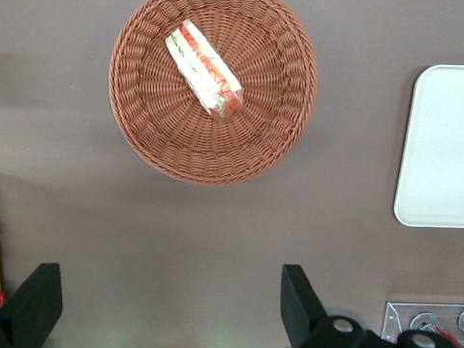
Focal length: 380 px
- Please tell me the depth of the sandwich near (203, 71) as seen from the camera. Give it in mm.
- approx. 478 mm
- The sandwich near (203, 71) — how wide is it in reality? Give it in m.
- approx. 0.052 m
